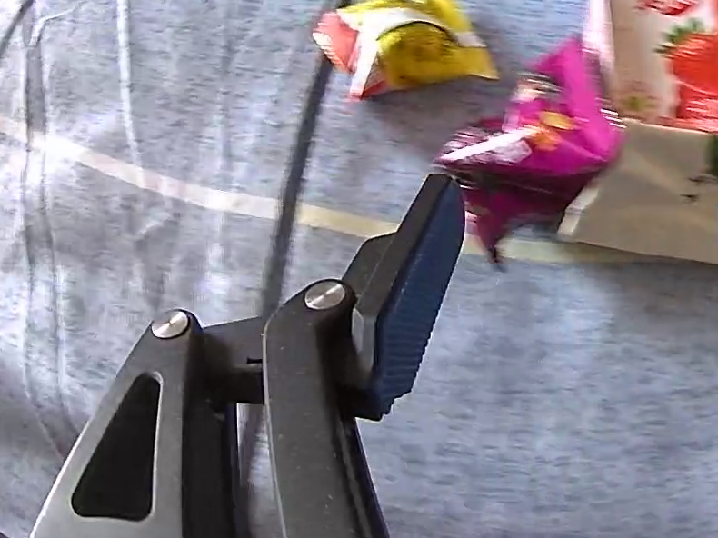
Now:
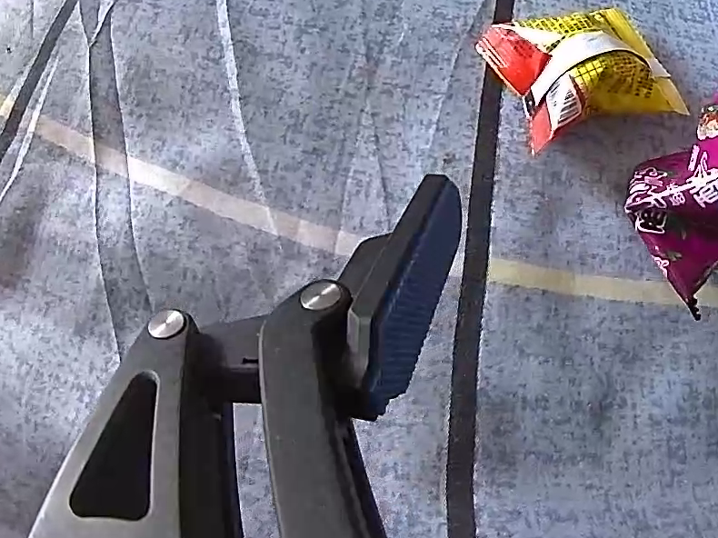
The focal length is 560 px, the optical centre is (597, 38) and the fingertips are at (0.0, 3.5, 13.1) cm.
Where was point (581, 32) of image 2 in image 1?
[385, 9]
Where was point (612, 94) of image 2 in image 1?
[417, 63]
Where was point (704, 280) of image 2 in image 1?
[507, 232]
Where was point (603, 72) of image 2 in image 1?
[400, 41]
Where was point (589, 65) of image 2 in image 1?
[388, 37]
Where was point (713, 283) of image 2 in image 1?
[518, 235]
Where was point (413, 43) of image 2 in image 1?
[265, 34]
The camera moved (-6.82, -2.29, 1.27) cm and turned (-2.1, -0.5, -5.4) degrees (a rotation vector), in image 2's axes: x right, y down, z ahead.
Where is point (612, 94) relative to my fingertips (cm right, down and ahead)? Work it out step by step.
In image 1: (417, 63)
Lens distortion: small
Without the rotation = (417, 63) rotated by (2.1, 0.5, 5.4) degrees = (422, 26)
Disparity in x = 422 - 612 = -190 px
Pixels from centre = 422 - 597 = -175 px
Depth = (focal length × move right - pixels from centre × move ahead) / disparity = (560 × (-6.82) - (-175) × 1.27) / (-190) = (-3819.2 - (-222.25)) / (-190) = -3596.95 / (-190) = 18.9 cm
Right of the camera = (x - centre x) × depth / focal length = (612 - 597) × 18.9 / 560 = 0.5 cm
Down from the camera = (y - centre y) × depth / focal length = (94 - 38) × 18.9 / 560 = 1.9 cm
From the fingertips = (right, down, depth) - fingertips = (0.5, 1.9, 18.9) - (0.0, 3.5, 13.1) = (0.5, -1.6, 5.8) cm
Between the fingers? no
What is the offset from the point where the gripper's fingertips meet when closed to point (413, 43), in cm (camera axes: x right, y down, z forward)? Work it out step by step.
In image 1: (265, 34)
Lens distortion: too large to triangulate
Depth ≈ 18.6 cm
Right of the camera ≈ -6.3 cm
Down from the camera ≈ 0.1 cm
From the fingertips = (right, down, depth) - fingertips = (-6.3, 0.1, 18.6) - (0.0, 3.5, 13.1) = (-6.3, -3.4, 5.5) cm
Between the fingers? no
